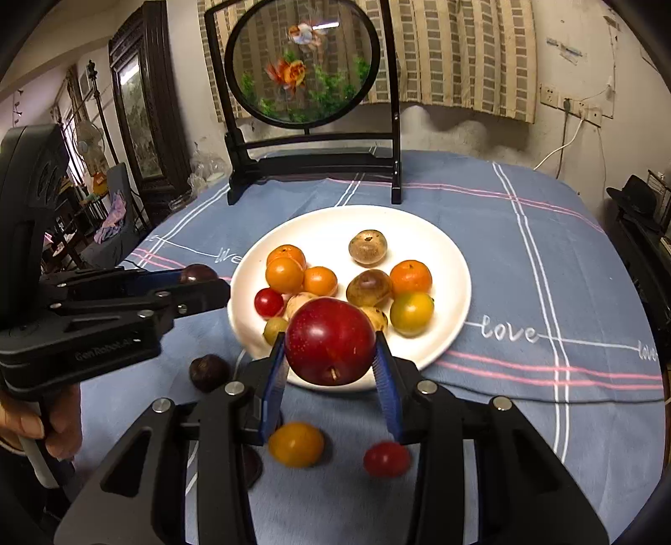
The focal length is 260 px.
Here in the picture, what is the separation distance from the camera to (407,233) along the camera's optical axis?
31.5cm

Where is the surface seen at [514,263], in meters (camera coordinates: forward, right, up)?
(0.268, 0.231, 0.014)

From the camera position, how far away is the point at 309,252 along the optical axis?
0.334 metres

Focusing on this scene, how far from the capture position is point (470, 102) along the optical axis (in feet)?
2.291

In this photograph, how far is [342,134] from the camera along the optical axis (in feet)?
1.406

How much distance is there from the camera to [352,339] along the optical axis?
98mm

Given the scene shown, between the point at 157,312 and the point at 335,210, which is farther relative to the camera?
the point at 335,210

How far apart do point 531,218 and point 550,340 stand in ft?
0.758

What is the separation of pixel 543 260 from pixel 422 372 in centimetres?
23.4

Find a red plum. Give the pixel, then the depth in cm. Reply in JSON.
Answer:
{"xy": [330, 342], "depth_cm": 9.7}

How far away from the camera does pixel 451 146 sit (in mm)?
899

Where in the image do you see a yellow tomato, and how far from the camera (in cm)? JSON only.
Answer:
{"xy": [297, 445], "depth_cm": 14.7}

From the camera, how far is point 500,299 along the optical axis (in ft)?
0.780

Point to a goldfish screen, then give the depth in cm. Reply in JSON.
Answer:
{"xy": [300, 66], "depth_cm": 35.1}

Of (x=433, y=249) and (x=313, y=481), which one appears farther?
(x=433, y=249)

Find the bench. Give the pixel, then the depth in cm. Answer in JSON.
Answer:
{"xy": [545, 260], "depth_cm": 25.9}

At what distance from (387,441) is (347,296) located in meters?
0.133

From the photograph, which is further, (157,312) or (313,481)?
(313,481)

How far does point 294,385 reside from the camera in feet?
0.696

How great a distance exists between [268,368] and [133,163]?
6.678 ft

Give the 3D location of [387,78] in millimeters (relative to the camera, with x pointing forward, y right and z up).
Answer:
(718, 199, 703)
